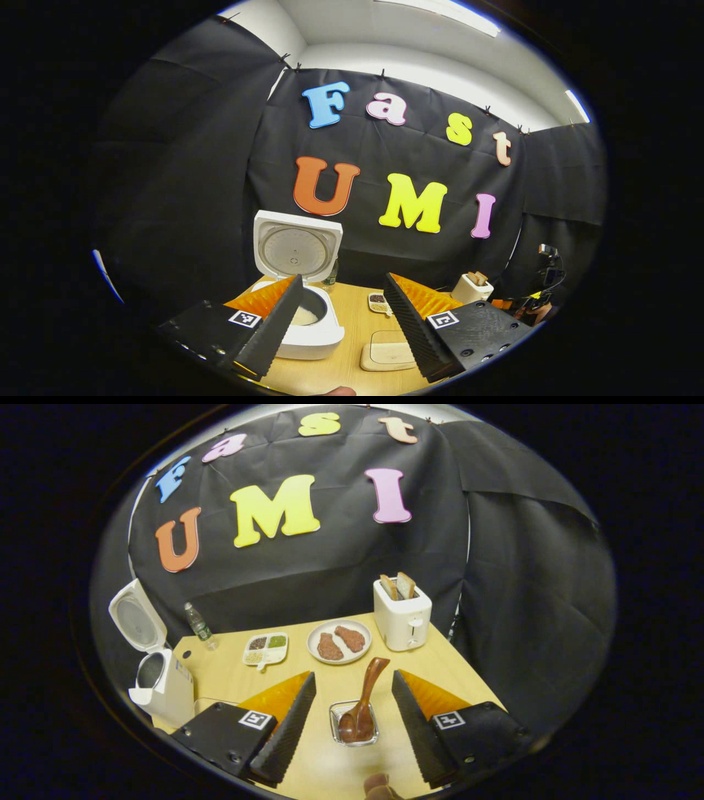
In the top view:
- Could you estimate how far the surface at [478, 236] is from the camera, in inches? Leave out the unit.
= 30.7
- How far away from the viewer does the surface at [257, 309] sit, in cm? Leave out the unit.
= 7.4
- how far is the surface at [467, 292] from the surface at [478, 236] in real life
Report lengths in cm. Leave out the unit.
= 39.5
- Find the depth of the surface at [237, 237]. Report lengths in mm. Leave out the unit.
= 736
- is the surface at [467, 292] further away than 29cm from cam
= Yes
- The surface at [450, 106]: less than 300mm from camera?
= No
